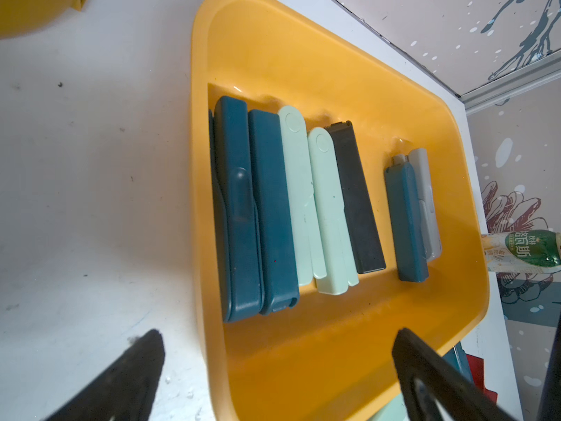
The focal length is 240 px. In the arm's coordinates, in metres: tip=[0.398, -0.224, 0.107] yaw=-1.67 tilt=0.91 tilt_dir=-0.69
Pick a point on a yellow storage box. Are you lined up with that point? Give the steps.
Yellow storage box: at (307, 66)
Where the gripper would land if it went straight down: (220, 316)
Offset right in the picture ≈ 0.056 m
Offset up in the picture ≈ 0.181 m
Picture right, in the arm's axes = (cos(yaw), sin(yaw)) = (cos(-1.67), sin(-1.67)) = (-0.099, -0.995)
Picture up, in the arm's axes = (-sin(yaw), cos(yaw)) = (0.995, -0.099)
Move = offset right × picture right + offset up × picture up = 0.056 × (-0.099, -0.995) + 0.181 × (0.995, -0.099) = (0.175, -0.074) m
Goal = tip + move = (0.398, -0.224) + (0.175, -0.074) = (0.573, -0.298) m
Distance to move = √(0.175² + (-0.074)²) = 0.190 m
Lined up (within 0.02 m)? 0.190 ≥ 0.02, so no
